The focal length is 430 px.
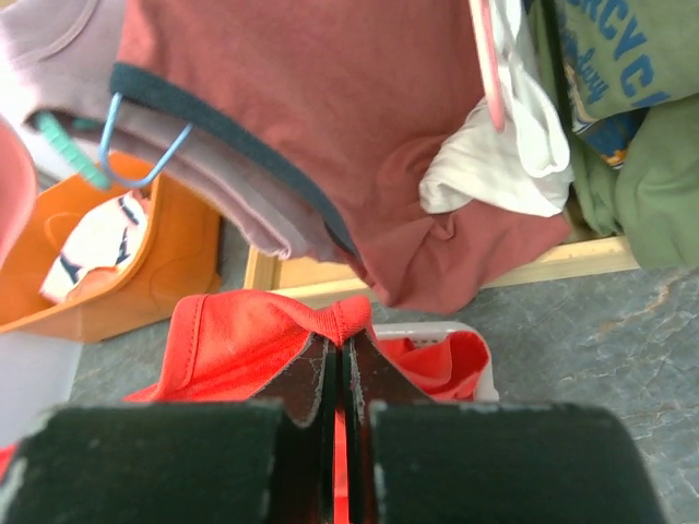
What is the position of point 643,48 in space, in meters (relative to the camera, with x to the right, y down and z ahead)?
(0.176, -0.128, 0.251)

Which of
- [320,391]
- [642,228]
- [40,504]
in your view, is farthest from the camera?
[642,228]

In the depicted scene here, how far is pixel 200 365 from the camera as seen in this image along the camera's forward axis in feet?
0.47

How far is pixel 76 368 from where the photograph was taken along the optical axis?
801 mm

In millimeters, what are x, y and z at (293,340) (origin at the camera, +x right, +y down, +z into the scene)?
(-18, 26, 145)

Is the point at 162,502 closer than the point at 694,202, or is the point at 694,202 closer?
the point at 162,502

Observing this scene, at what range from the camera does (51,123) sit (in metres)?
0.21

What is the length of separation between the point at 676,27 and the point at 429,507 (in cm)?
29.9

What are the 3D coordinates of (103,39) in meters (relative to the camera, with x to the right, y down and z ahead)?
(-0.136, -0.124, 0.235)

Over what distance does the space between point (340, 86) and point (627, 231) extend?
10.97 inches

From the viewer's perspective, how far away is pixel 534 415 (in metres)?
0.03

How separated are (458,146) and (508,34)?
0.20m

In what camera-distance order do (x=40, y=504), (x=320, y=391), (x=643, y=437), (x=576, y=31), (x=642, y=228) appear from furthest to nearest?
(x=643, y=437)
(x=642, y=228)
(x=576, y=31)
(x=320, y=391)
(x=40, y=504)

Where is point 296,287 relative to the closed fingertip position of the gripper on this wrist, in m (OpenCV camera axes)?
(-0.066, 0.012, 0.419)

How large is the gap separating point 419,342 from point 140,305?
1.445ft

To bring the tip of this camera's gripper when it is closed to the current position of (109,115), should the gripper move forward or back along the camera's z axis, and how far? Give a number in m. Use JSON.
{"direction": "forward", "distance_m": 0.074}

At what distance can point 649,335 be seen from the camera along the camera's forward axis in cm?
41.1

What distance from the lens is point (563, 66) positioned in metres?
0.38

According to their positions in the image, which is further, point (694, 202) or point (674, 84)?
point (694, 202)

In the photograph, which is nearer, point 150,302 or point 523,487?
point 523,487

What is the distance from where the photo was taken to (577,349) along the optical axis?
43.4 cm

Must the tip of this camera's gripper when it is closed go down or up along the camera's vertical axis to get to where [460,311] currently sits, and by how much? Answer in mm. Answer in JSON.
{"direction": "down", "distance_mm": 37}

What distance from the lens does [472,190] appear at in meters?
0.43

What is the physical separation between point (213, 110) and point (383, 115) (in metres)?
0.20

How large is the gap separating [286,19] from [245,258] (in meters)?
0.47

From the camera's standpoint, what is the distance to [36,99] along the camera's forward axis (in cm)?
20.2

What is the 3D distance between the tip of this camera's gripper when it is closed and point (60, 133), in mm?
178
